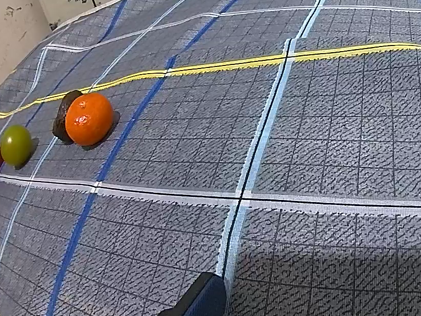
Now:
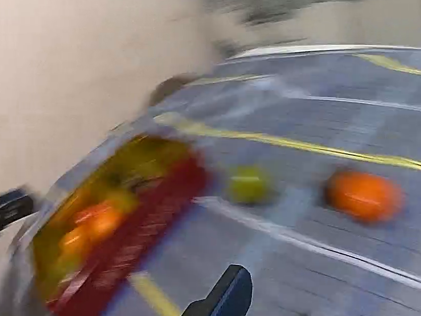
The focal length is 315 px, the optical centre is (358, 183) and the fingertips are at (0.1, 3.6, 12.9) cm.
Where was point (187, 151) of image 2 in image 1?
out of view
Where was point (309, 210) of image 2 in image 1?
[54, 151]
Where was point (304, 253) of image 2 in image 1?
[43, 193]
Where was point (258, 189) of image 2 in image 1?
[22, 147]
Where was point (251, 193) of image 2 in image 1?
[18, 153]
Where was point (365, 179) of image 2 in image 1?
[81, 99]
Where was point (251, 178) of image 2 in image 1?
[14, 137]
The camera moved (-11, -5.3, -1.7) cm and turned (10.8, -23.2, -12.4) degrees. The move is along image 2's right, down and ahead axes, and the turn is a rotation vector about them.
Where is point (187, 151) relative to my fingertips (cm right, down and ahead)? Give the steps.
Match in image 1: out of view, so can't triangulate
Estimated depth: about 29.2 cm
Right of the camera: about -17.8 cm
Down from the camera: about -3.3 cm
Offset = (right, down, depth) - fingertips = (-17.8, -3.3, 29.2) - (0.1, 3.6, 12.9) = (-17.9, -6.9, 16.3) cm
Would the fingertips close on that exact spot? no
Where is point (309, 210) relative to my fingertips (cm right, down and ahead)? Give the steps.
Match in image 1: (54, 151)
Lens distortion: too large to triangulate
Estimated depth: about 26.4 cm
Right of the camera = (x - centre x) * depth / focal length = (309 - 358) * 26.4 / 315 = -4.1 cm
Down from the camera = (y - centre y) * depth / focal length = (210 - 183) * 26.4 / 315 = 2.3 cm
Offset = (right, down, depth) - fingertips = (-4.1, 2.3, 26.4) - (0.1, 3.6, 12.9) = (-4.2, -1.3, 13.5) cm
Would the fingertips close on that exact spot? no
